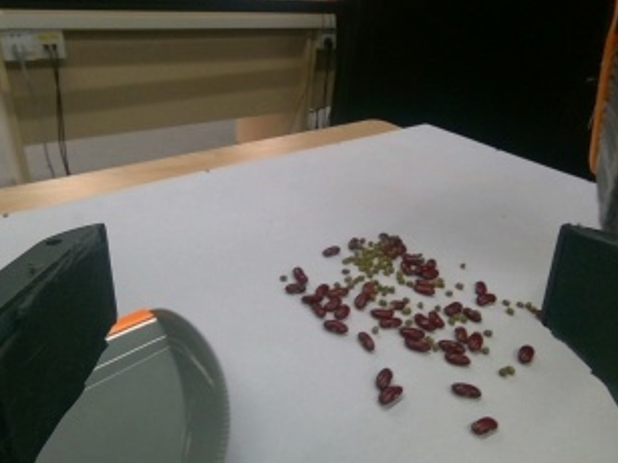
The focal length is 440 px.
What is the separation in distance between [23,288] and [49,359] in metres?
0.01

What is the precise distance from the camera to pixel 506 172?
1.868 feet

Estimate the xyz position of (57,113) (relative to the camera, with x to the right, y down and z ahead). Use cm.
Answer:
(-82.3, -38.6, 137.2)

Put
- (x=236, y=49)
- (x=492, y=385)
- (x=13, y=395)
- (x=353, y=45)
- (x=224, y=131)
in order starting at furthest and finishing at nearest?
(x=224, y=131)
(x=236, y=49)
(x=353, y=45)
(x=492, y=385)
(x=13, y=395)

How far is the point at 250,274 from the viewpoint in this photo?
0.33 m

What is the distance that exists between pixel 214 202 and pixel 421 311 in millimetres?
221

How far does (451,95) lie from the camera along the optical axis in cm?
115.6

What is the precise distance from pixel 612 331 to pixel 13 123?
1638 millimetres

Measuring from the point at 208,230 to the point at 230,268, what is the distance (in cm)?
6.0

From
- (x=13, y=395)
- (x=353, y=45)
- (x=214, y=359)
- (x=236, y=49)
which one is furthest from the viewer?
(x=236, y=49)

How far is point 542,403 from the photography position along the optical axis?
25.2cm

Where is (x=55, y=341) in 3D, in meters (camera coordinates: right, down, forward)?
(-0.040, 0.017, 0.066)

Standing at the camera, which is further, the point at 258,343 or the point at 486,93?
the point at 486,93

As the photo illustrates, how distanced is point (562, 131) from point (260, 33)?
3.876 feet

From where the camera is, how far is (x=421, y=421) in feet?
0.77

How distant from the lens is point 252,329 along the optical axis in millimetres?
279

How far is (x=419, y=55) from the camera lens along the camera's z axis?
123.5 cm

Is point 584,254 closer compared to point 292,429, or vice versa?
point 584,254

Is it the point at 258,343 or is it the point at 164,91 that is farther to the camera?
the point at 164,91

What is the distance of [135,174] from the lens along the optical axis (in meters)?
0.49

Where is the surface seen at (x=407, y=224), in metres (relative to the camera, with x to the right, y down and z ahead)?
(0.092, -0.007, 0.421)

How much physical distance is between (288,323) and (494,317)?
0.14m

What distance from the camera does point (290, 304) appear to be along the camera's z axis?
0.30m
